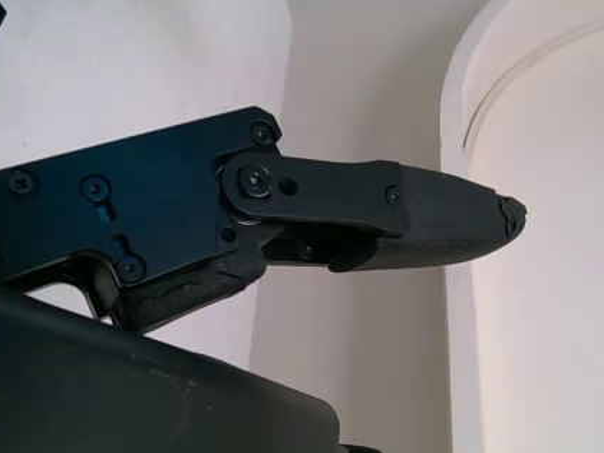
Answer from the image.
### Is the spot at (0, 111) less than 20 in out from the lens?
yes

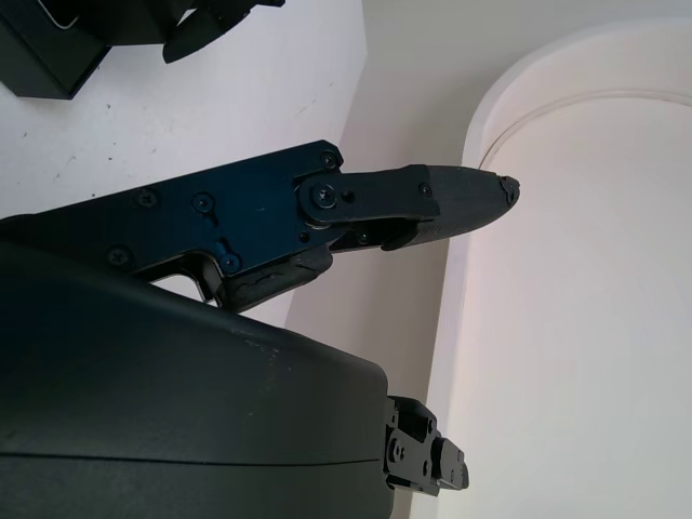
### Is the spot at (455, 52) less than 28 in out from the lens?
no

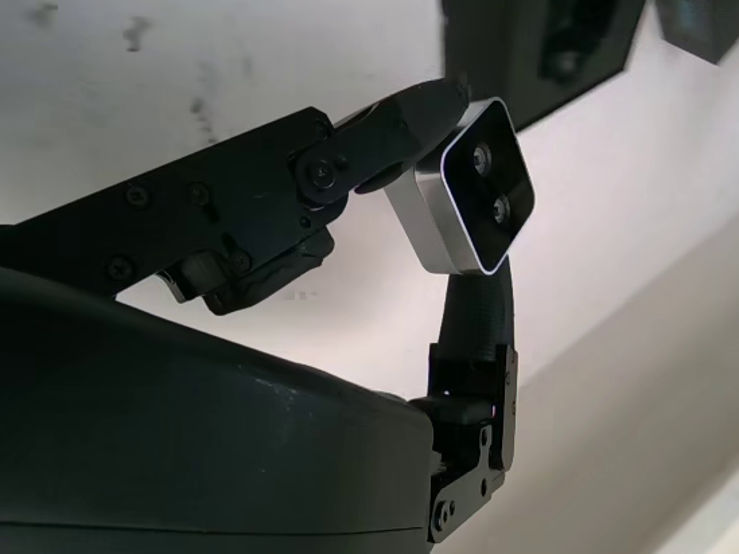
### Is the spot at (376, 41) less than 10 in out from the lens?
yes

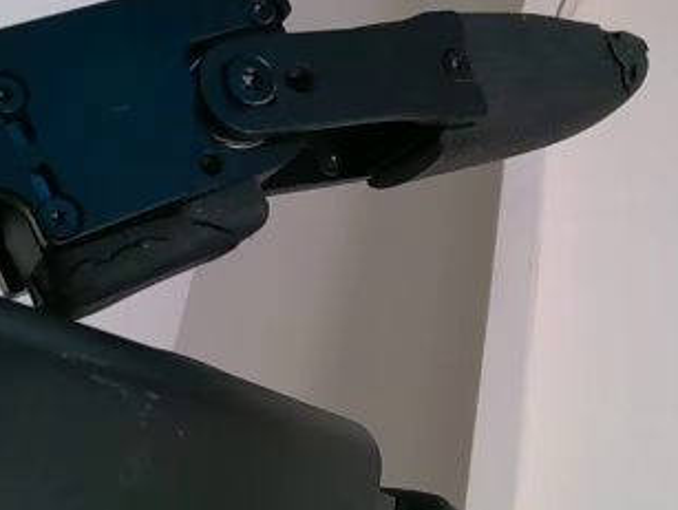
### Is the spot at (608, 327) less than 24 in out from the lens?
no

